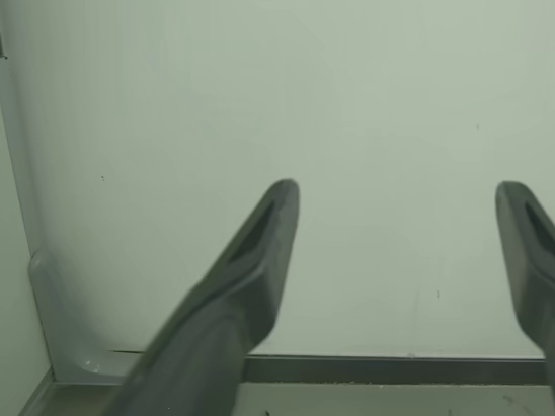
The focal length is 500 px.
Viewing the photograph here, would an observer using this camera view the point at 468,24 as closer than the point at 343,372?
Yes

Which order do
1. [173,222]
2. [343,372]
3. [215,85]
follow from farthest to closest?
[343,372] > [173,222] > [215,85]

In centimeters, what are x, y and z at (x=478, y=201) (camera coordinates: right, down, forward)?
(26.4, -0.6, 61.4)

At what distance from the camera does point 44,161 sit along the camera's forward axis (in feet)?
2.191

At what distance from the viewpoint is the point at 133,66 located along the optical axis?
59.7 cm

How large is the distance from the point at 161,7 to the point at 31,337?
0.439m

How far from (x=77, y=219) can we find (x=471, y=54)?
53.7 centimetres

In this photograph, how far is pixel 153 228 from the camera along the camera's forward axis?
0.697m

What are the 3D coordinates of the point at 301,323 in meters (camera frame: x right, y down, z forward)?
(0.038, 0.170, 0.744)

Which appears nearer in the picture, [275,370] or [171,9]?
[171,9]

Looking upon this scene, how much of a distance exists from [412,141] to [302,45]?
0.175 m

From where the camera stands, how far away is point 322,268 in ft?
2.280

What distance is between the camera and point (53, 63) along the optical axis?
609 mm

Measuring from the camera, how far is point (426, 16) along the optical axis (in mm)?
519

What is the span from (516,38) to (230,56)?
329mm

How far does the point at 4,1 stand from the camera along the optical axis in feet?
1.907

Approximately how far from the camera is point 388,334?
2.419ft

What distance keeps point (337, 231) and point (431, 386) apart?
0.316m

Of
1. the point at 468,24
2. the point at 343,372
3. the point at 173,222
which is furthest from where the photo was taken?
the point at 343,372

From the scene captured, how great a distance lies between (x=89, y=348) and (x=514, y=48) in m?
0.686

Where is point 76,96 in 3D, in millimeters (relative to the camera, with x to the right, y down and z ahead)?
(-226, -130, 624)

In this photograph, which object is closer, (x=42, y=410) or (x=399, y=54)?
(x=399, y=54)

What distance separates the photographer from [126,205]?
0.686 metres
